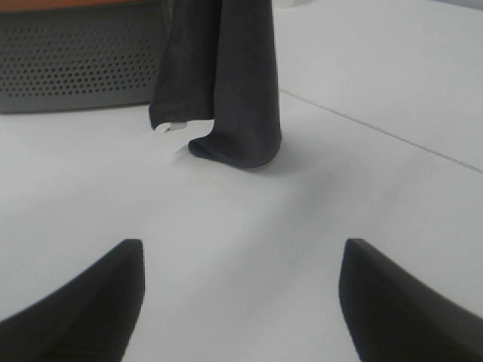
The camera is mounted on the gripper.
Ignoring sideways offset, the grey strip located at 324,108 is ahead of the fingertips along the gripper's pointing direction by 36cm.
Measured against the claw, the grey strip located at 324,108 lies right.
